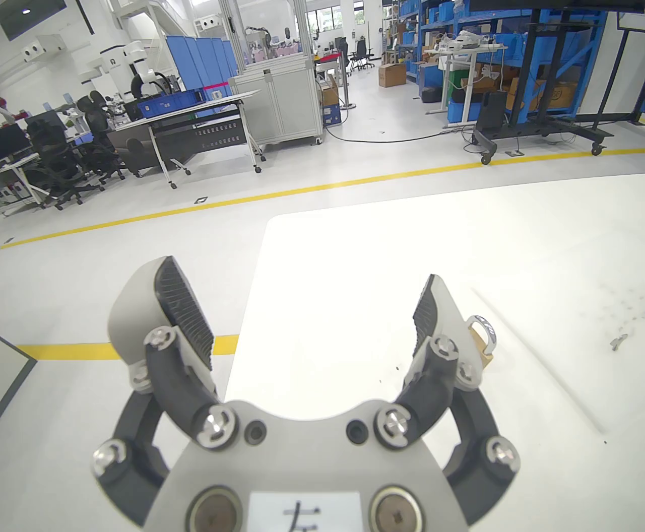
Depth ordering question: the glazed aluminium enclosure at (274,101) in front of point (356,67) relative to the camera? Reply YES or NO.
YES
